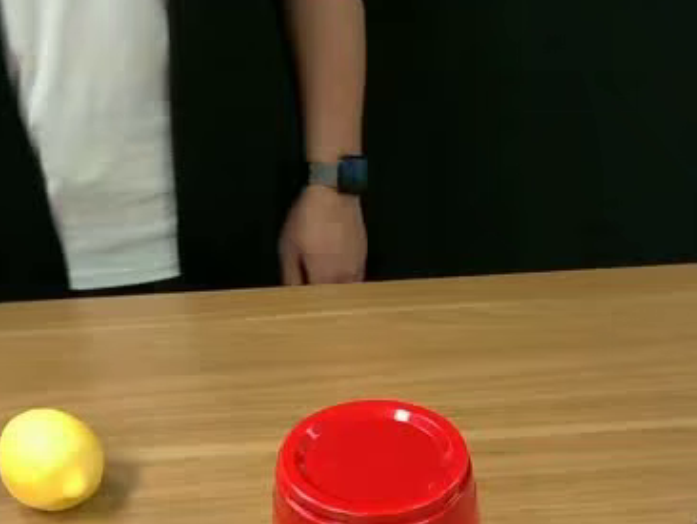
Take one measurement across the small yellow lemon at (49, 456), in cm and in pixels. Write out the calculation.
True span ≈ 5.3 cm
Edge pixels: (49, 408), (49, 511)
Span in pixels = 511 - 408 = 103 px
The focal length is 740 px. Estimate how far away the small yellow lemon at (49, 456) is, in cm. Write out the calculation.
Distance = focal length · true span / span in pixels = 740 · 5.3 / 103 = 38.1 cm
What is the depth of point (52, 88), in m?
0.627
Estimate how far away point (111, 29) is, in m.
0.615
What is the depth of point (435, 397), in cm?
47.6
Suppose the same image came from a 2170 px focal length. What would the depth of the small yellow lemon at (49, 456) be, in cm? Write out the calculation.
Distance = focal length · true span / span in pixels = 2170 · 5.3 / 103 = 111.7 cm
